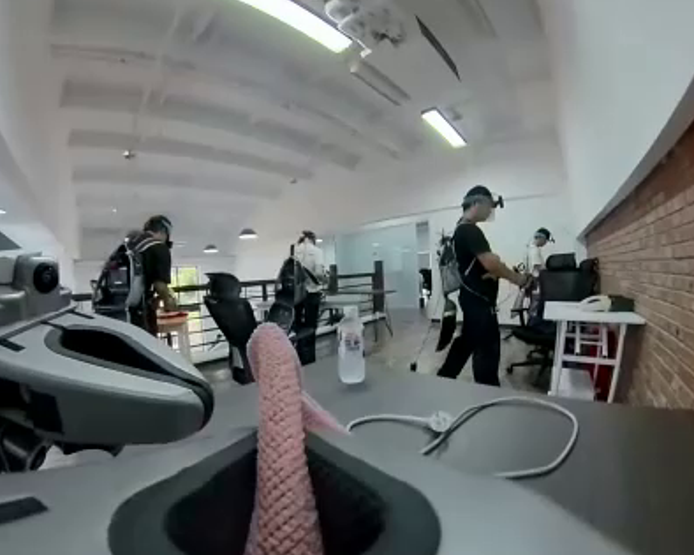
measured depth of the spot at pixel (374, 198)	5.71 m
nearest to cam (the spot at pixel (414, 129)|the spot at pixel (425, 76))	the spot at pixel (425, 76)
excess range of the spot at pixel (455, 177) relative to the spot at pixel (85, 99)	3.00 m
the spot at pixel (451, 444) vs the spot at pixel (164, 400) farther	the spot at pixel (451, 444)
